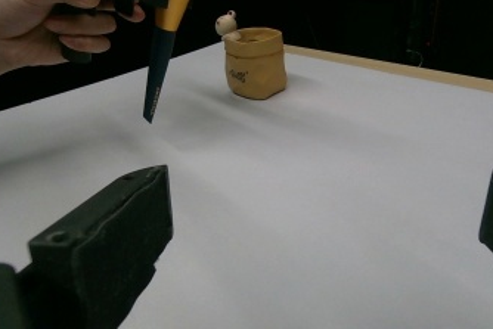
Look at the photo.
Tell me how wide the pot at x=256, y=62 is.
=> 7.6 centimetres
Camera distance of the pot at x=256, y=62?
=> 40.3 centimetres
